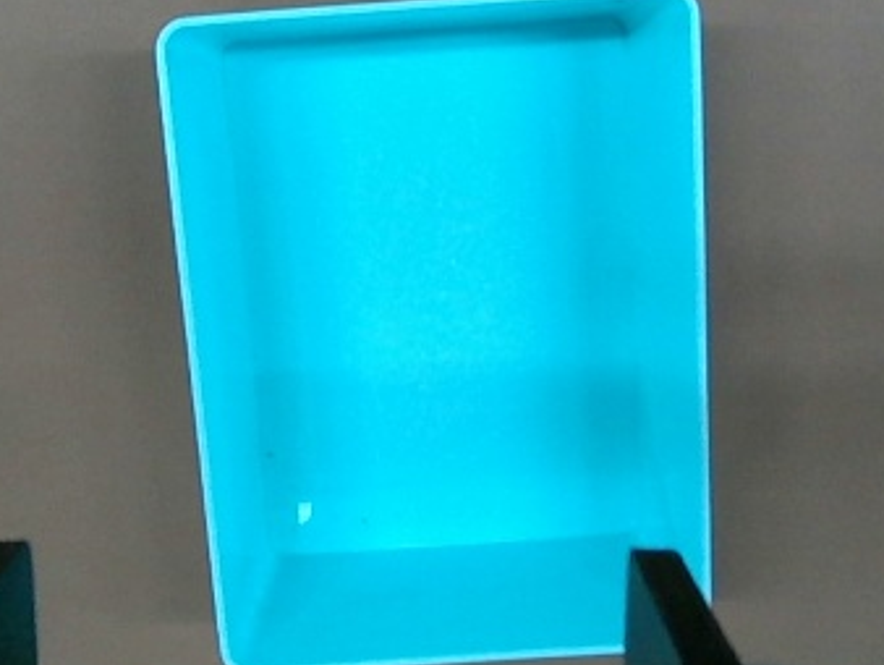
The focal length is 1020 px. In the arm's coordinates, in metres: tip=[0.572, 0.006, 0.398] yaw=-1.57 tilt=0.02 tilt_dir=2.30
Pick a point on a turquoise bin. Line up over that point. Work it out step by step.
Turquoise bin: pixel (438, 197)
Where the gripper would land: (388, 217)
Offset right in the image ≈ 0.027 m
Offset up in the image ≈ 0.010 m
Image right, in the arm's axes = (cos(yaw), sin(yaw)) = (cos(-1.57), sin(-1.57)) = (0.001, -1.000)
Image up, in the arm's axes = (-sin(yaw), cos(yaw)) = (1.000, 0.001)
Move = offset right × image right + offset up × image up = 0.027 × (0.001, -1.000) + 0.010 × (1.000, 0.001) = (0.010, -0.027) m
Goal = tip + move = (0.572, 0.006) + (0.010, -0.027) = (0.582, -0.021) m
Distance to move = √(0.010² + (-0.027)²) = 0.029 m
Lined up before the move (within 0.02 m)? 0.029 ≥ 0.02, so no
